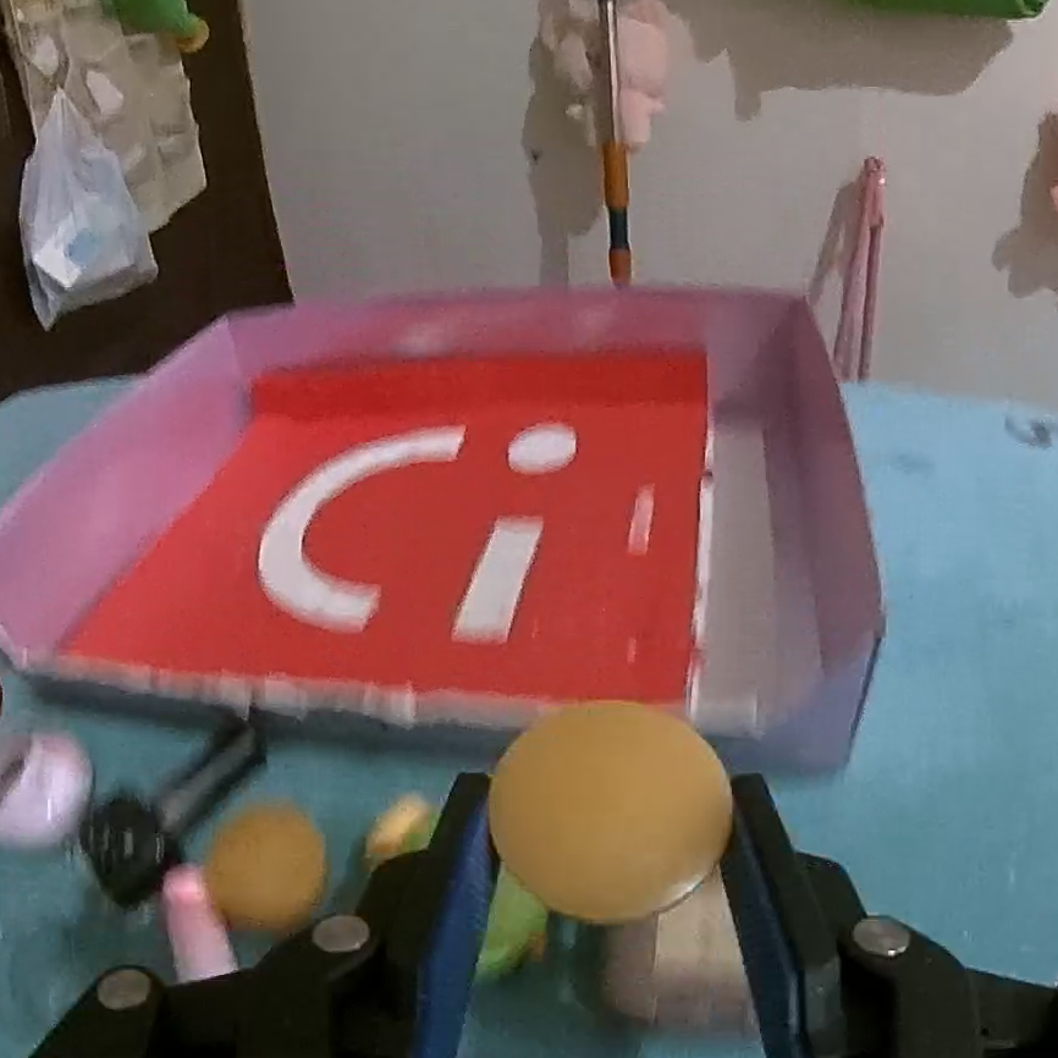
The tan disc @ (607,797) is roughly 36 mm across.
By my estimate, the tan disc @ (607,797) is 111 mm from the camera.
